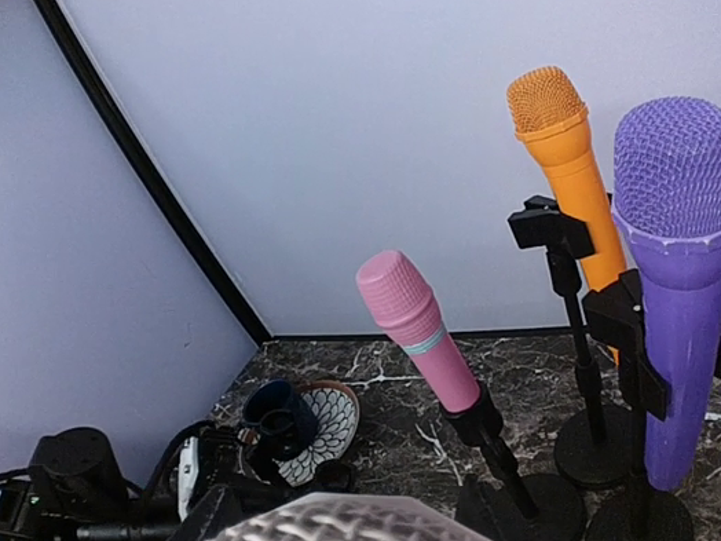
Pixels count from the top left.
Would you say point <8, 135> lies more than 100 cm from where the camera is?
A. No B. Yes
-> A
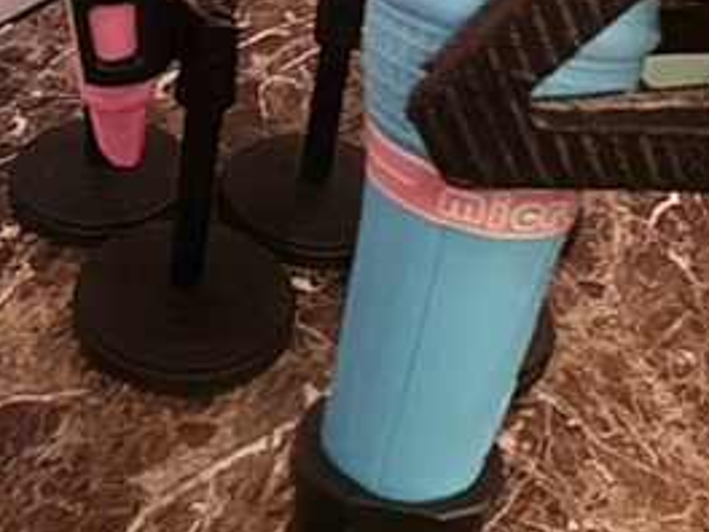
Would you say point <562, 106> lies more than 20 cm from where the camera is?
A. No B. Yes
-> A
